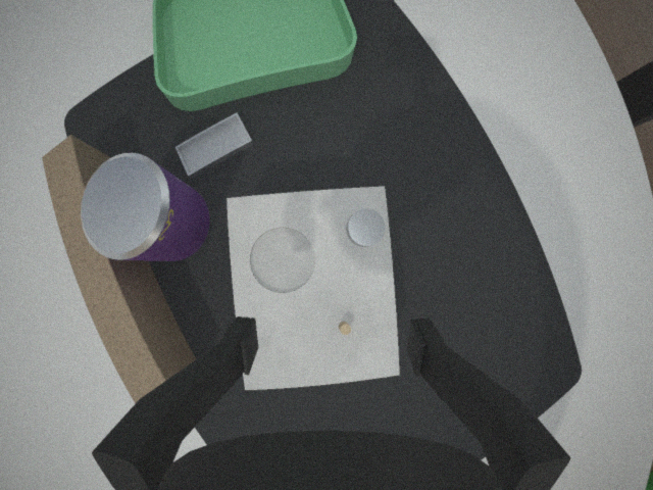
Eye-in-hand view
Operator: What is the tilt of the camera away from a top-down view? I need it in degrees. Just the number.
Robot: 5
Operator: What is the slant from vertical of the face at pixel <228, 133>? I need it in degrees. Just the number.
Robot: 90
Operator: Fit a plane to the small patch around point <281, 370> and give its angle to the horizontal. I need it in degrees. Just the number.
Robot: 0
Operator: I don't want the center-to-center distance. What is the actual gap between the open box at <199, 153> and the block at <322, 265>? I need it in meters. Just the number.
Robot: 0.057
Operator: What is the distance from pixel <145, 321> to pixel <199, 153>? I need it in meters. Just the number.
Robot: 0.166
